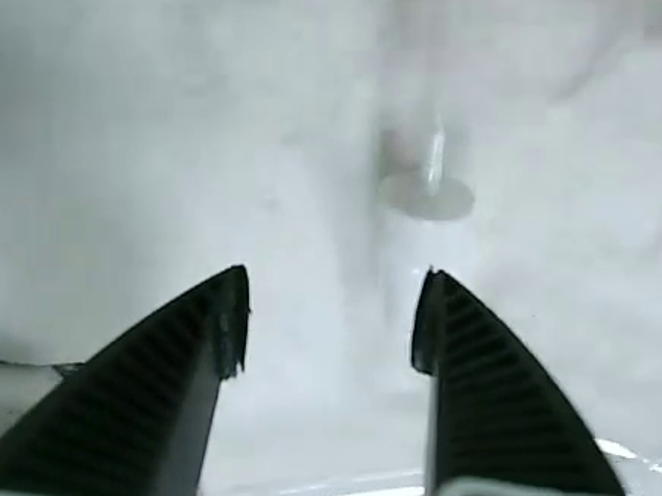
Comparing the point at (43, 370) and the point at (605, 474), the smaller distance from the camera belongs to the point at (605, 474).
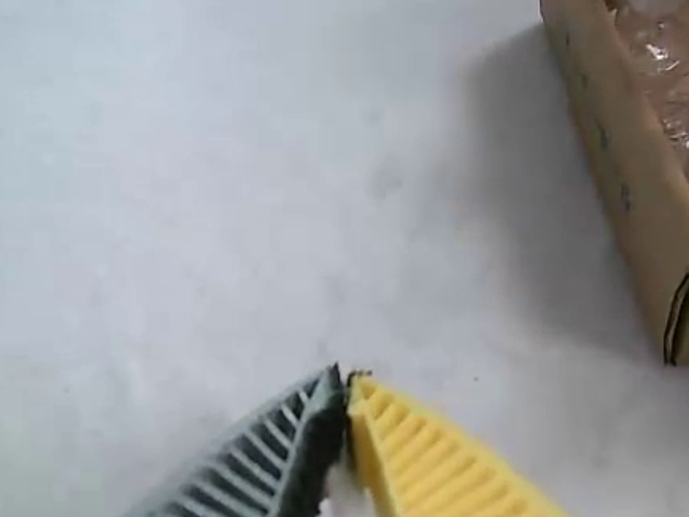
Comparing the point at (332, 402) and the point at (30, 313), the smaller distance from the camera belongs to the point at (332, 402).
